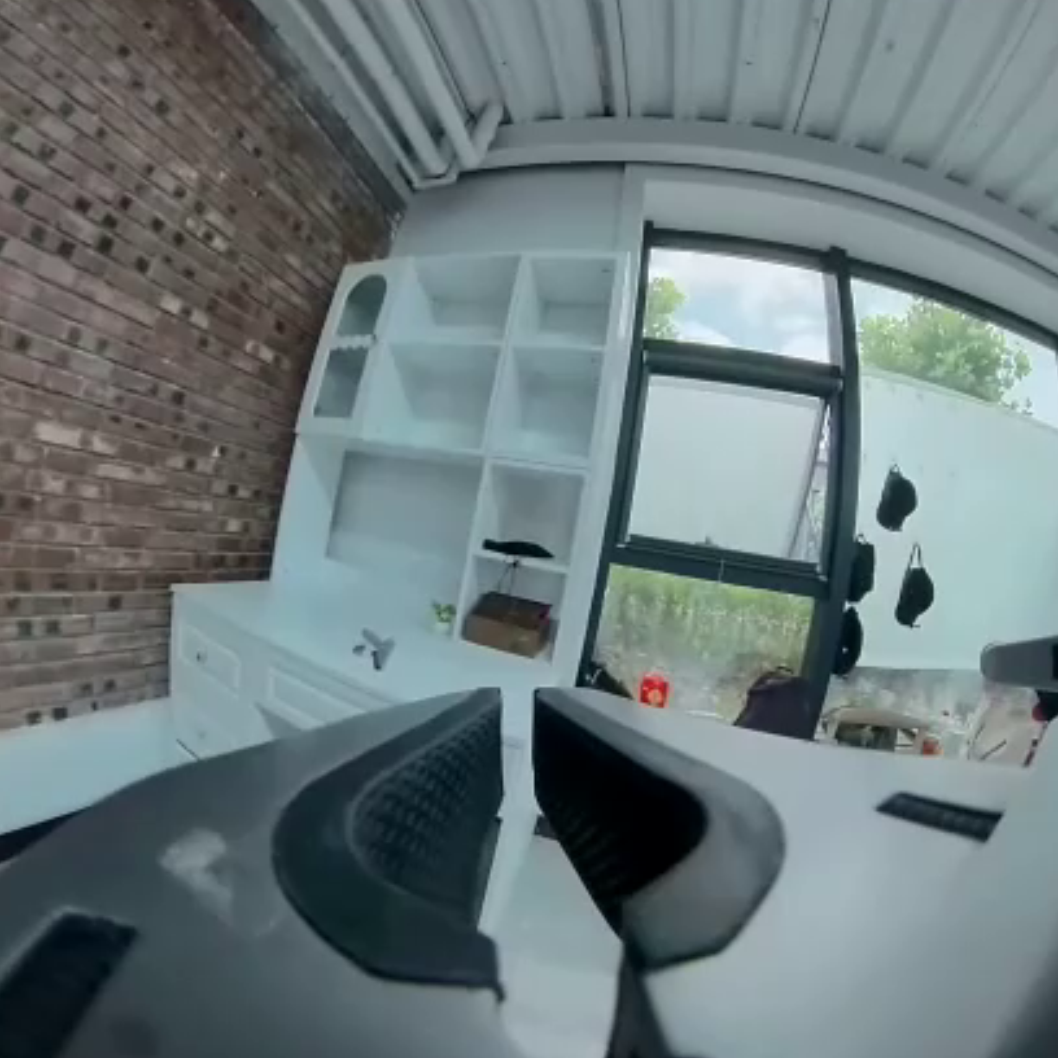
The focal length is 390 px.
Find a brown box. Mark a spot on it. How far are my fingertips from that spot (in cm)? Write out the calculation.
Where the fingertips would meet: pixel (544, 679), depth ≈ 11.0 cm
Brown box: pixel (504, 623), depth ≈ 95.1 cm
Forward = object depth − fingertip depth = 95.1 − 11.0 = 84.1 cm
Right of the fingertips ≈ -4.1 cm
Down from the fingertips ≈ 25.7 cm
Total distance = √(forward² + right² + down²) = √(84.1² + (-4.1)² + 25.7²) = 88.0 cm
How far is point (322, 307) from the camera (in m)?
1.323
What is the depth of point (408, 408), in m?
1.316
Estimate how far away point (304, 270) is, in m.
1.197
